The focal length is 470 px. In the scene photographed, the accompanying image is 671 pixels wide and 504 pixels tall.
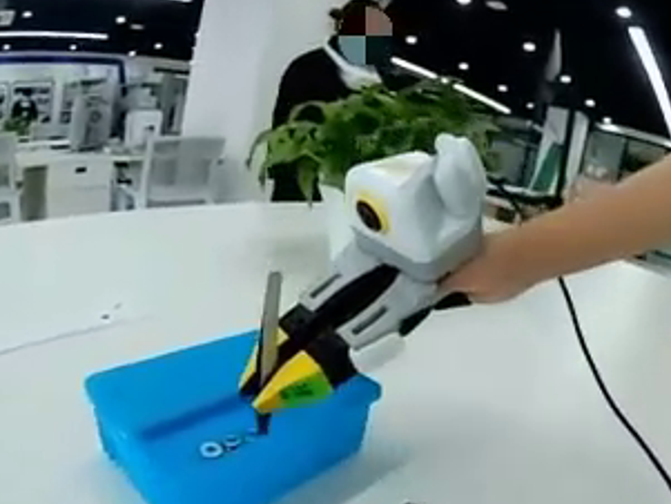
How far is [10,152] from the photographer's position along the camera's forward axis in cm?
198.4

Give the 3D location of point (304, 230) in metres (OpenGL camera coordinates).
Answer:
(-0.069, 0.048, -1.044)

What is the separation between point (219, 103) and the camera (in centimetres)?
341.2

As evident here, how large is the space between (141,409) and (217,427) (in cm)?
5.7

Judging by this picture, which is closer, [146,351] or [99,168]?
[146,351]

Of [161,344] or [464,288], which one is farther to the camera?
[161,344]

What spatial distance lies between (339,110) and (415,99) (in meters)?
0.132

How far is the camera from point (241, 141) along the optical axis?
10.665 feet

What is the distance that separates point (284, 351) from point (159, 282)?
37.2 centimetres

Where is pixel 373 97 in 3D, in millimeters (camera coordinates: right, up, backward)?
(61, 275, -799)

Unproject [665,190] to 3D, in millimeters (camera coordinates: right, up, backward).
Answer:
(217, 52, -260)

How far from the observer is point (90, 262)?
0.653 meters

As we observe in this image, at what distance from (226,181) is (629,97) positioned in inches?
180.33

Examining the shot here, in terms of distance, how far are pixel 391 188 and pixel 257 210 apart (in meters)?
0.993

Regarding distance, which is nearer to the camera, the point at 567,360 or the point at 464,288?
the point at 464,288

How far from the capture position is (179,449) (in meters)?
0.283

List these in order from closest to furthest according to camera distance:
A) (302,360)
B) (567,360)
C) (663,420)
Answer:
(302,360), (663,420), (567,360)

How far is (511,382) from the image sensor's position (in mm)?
453

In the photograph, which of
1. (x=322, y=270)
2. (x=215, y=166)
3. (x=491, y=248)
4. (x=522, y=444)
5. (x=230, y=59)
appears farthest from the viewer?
(x=230, y=59)

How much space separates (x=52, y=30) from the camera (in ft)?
14.861

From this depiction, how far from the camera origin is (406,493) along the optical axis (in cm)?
27.3

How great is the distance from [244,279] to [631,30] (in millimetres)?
4453

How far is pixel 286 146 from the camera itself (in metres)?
0.736
